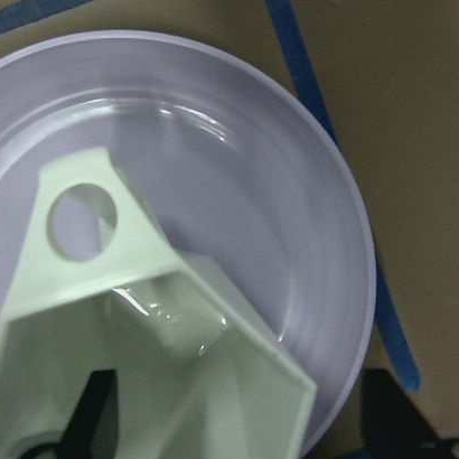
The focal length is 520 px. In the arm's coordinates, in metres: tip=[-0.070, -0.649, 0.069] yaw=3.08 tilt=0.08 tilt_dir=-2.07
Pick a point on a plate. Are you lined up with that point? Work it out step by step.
Plate: at (246, 183)
Going straight down, the gripper lands at: (229, 331)
Gap right in the image ≈ 0.009 m
Gap up in the image ≈ 0.063 m
Image right, in the arm's axes = (cos(yaw), sin(yaw)) = (cos(3.08), sin(3.08)) = (-0.998, 0.062)
Image up, in the arm's axes = (-sin(yaw), cos(yaw)) = (-0.062, -0.998)
Move = gap right · image right + gap up · image up = 0.009 · (-0.998, 0.062) + 0.063 · (-0.062, -0.998) = (-0.013, -0.062) m
New position = tip + move = (-0.070, -0.649) + (-0.013, -0.062) = (-0.083, -0.711) m
Length of the move = √((-0.013)² + (-0.062)²) = 0.063 m
Lined up (within 0.02 m)? 0.063 ≥ 0.02, so no
